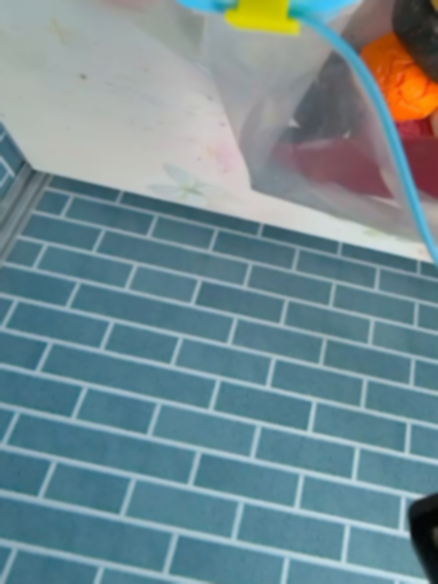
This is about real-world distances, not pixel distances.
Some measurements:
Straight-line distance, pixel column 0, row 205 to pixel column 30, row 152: 4.4 inches.
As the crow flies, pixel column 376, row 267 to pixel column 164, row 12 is 20.8 inches.
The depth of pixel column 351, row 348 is 27.8 inches.
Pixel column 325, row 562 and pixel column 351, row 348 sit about 9.4 inches from each other.
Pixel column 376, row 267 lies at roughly 28.8 inches from the camera.
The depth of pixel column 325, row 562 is 25.8 inches.
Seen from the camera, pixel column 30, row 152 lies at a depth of 25.2 inches.
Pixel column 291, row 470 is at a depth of 26.6 inches.
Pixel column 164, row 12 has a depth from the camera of 12.4 inches.
